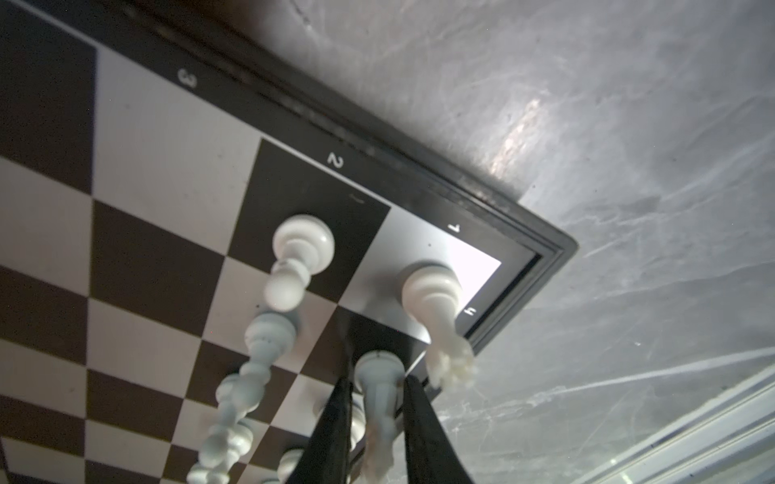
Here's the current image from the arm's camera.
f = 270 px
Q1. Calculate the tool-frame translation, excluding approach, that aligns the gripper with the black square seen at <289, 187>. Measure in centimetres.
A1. Aligning the claw with the black square seen at <289, 187> in the end effector's frame takes 2 cm to the left and 7 cm up.

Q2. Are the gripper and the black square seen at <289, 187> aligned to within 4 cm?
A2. No.

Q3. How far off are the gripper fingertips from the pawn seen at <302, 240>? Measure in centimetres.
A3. The fingertips are 6 cm from the pawn seen at <302, 240>.

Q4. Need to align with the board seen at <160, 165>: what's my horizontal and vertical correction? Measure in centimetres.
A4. The move is 5 cm to the left and 7 cm up.

